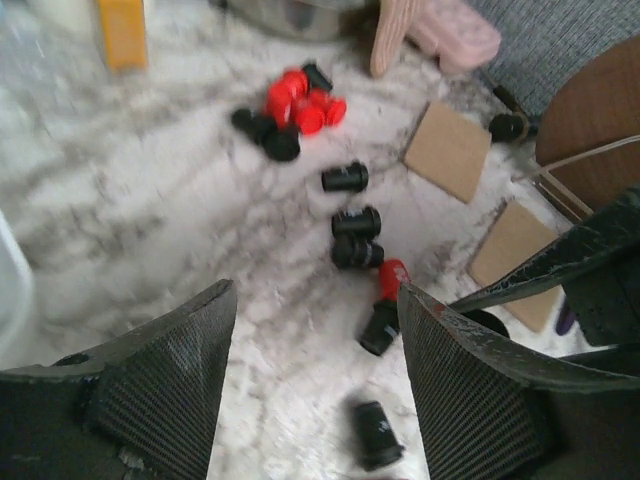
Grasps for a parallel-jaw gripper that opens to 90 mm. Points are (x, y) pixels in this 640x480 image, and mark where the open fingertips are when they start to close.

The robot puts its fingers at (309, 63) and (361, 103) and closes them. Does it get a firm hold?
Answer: No

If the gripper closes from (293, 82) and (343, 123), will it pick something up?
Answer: No

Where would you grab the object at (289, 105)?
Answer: [[264, 93], [324, 139]]

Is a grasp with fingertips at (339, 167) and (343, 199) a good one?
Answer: Yes

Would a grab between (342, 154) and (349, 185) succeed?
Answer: No

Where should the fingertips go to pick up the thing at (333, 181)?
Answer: [[307, 171], [372, 187]]

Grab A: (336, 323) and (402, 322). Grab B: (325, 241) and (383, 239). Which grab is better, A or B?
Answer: A

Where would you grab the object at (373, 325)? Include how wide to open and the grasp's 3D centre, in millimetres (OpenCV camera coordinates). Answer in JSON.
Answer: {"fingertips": [[362, 295], [411, 288]], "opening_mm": 54, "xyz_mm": [65, 48, 372]}

